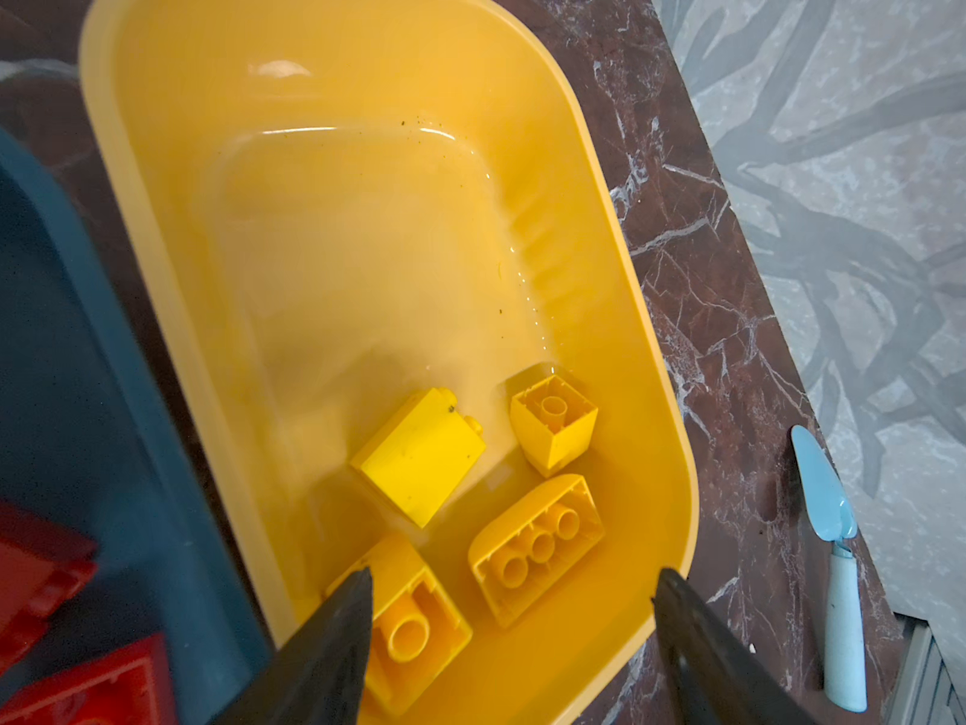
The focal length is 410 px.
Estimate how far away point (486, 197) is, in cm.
22.3
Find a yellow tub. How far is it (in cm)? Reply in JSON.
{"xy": [352, 164], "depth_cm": 18.6}
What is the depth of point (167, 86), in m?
0.118
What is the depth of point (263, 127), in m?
0.163
